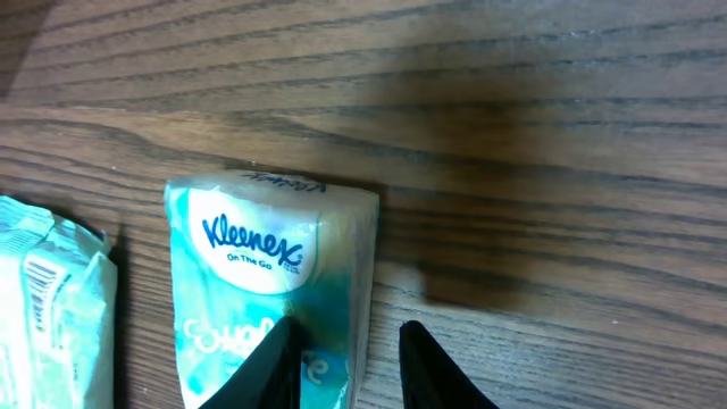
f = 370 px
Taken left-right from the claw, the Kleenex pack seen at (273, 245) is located 20 mm left.
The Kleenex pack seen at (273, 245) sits 85 mm from the camera.
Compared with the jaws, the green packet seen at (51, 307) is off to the left.
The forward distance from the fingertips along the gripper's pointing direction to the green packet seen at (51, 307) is 25 mm.
